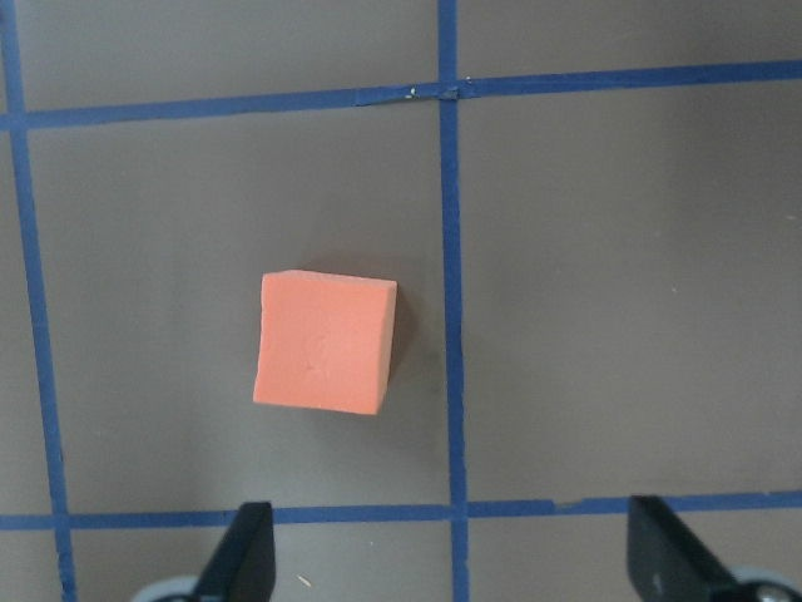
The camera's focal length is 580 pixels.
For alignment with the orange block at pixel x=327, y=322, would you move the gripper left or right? left
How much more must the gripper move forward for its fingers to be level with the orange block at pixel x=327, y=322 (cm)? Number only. 11.2
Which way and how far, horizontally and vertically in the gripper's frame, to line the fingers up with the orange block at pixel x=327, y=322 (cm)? 4.8 left; 3.7 up
